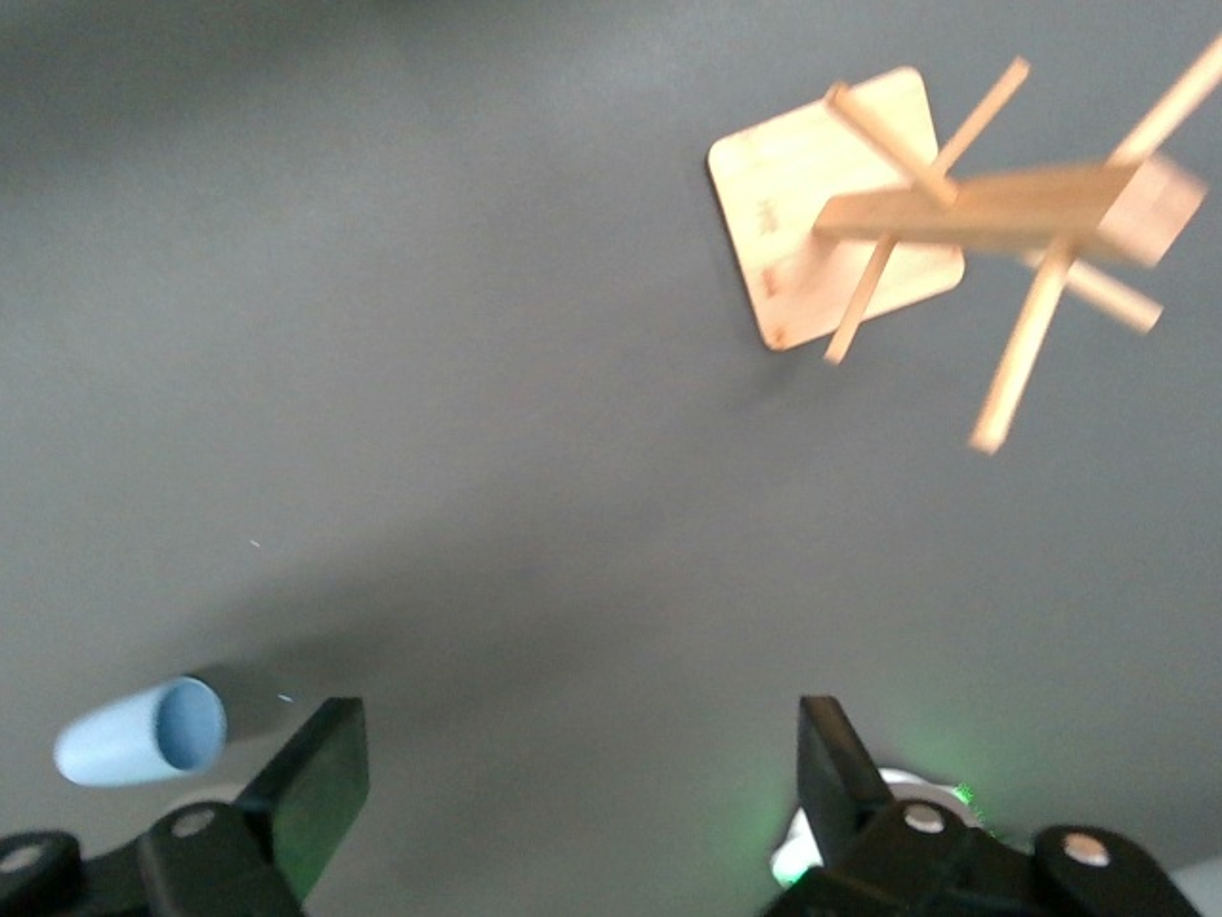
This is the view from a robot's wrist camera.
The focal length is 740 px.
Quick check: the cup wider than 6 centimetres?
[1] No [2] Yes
2
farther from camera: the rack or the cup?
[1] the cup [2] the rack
1
